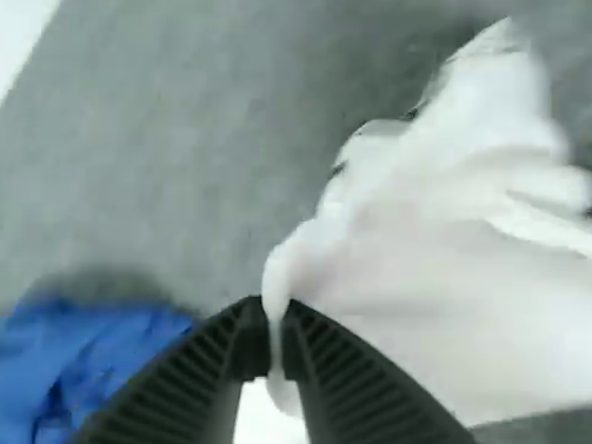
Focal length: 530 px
The distance between the lens and the point at x=259, y=370 is 12.4 centimetres.
In camera coordinates, the point at x=121, y=91 has a depth of 35.7 centimetres.
Between the point at x=377, y=419 and the point at x=157, y=227, the one closer to the camera is the point at x=377, y=419.
The point at x=259, y=370 and the point at x=157, y=227 sit about 23.4 centimetres from each other.
Measured from the camera, the closer of the point at x=347, y=10 and the point at x=27, y=79 is the point at x=347, y=10.
The image puts the point at x=285, y=329 at a depth of 12.1 centimetres.
The Euclidean distance from the point at x=27, y=79 to the point at x=377, y=419 measures 38.3 centimetres.
The distance from the point at x=121, y=91 to the point at x=285, y=329 is 28.5 centimetres.
